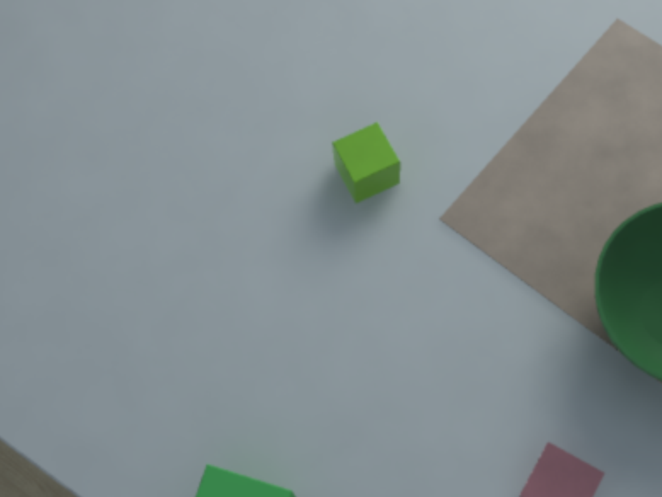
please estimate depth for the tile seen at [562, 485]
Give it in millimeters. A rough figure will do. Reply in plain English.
The camera is 756 mm from the tile seen at [562, 485].
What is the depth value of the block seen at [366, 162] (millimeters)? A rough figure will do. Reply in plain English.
Depth: 829 mm.
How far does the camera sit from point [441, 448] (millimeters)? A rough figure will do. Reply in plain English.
Roughly 781 mm from the viewpoint.
